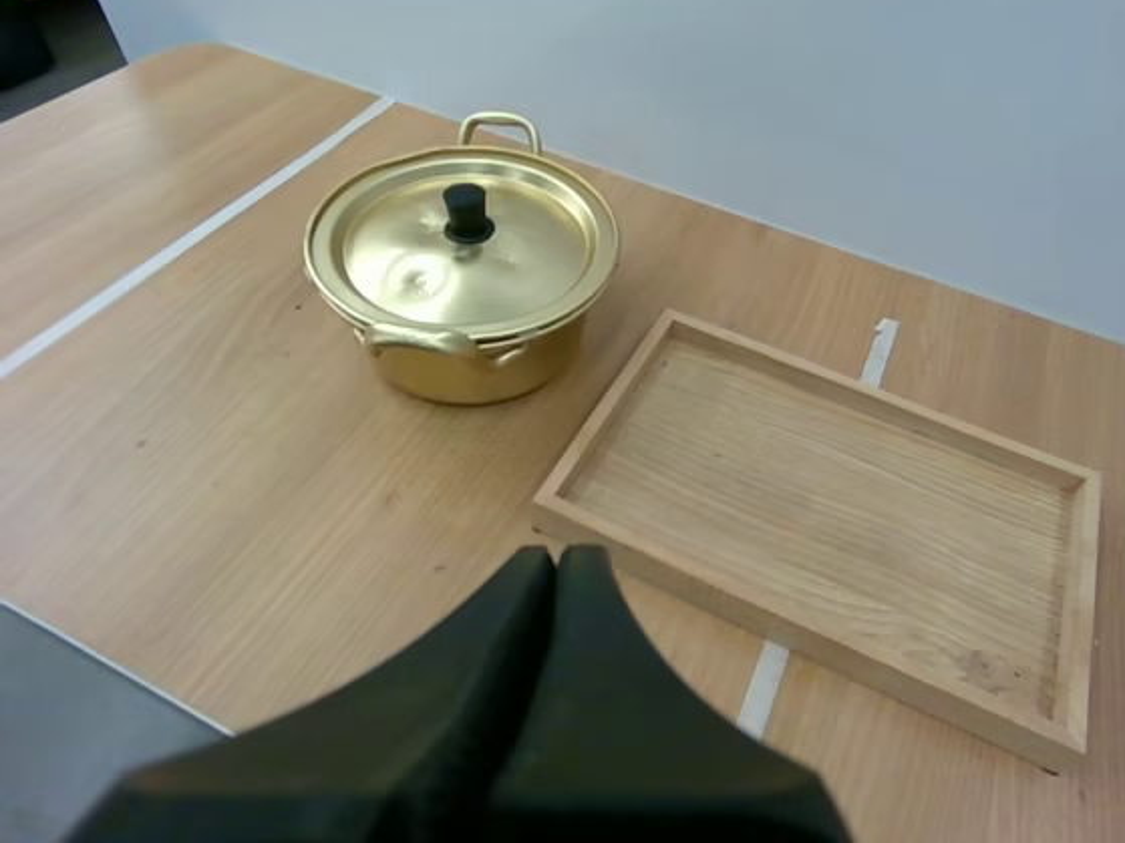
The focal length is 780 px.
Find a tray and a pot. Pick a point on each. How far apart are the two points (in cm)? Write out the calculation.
Tray: pixel (866, 530), depth ≈ 39.8 cm
Pot: pixel (467, 258), depth ≈ 41.4 cm
Gap in the image plane ≈ 25.1 cm
Depth gap = 41.4 - 39.8 = 1.6 cm
Straight-line distance = √(gap in the image plane² + depth gap²) = √(25.1² + 1.6²) = 25.2 cm
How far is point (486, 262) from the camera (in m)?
0.415
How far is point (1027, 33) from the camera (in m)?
0.429
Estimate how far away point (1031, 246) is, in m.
0.510
